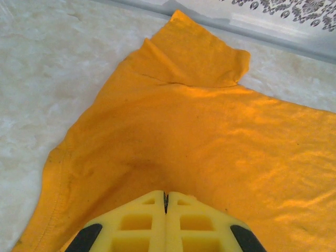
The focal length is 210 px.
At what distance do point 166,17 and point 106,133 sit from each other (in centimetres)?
24.7

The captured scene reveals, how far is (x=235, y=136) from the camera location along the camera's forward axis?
308 mm

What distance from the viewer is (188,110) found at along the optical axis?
12.19 inches

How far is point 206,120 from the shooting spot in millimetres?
309

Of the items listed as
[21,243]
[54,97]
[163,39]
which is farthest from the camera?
[163,39]

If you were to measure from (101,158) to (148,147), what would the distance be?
0.061m

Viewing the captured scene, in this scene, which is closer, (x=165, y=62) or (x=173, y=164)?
(x=173, y=164)

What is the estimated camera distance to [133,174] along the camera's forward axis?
0.861ft

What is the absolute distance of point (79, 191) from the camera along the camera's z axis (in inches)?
9.65

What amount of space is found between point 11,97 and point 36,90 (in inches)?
1.28

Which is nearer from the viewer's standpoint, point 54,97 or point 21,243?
point 21,243

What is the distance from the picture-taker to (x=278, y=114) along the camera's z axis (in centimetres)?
33.5

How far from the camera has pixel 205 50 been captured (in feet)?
1.174

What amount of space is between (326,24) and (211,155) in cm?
33.0

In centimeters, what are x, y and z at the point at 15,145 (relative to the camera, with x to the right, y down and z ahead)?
(-18.8, 2.2, 25.6)

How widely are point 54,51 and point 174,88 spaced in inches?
7.61

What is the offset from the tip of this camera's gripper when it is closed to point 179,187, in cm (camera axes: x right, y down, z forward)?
(1.9, 4.3, 17.2)

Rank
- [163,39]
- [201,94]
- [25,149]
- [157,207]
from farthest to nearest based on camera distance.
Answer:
[163,39] → [201,94] → [25,149] → [157,207]

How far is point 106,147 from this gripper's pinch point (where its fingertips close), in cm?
19.0

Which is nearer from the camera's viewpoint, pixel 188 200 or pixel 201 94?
pixel 188 200

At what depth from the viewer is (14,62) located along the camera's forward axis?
29.6 centimetres

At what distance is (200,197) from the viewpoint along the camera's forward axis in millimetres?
266

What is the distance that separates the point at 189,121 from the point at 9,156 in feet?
0.776

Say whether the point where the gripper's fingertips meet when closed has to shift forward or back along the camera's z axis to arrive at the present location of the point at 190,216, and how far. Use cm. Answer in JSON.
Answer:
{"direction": "back", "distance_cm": 2.2}

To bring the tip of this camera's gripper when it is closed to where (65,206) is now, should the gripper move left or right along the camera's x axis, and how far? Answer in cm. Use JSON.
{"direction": "left", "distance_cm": 11.6}

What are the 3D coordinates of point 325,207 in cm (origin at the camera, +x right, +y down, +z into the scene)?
(22.9, 11.4, 29.1)

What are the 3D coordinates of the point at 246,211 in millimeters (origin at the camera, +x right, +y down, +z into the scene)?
(108, 110, 270)
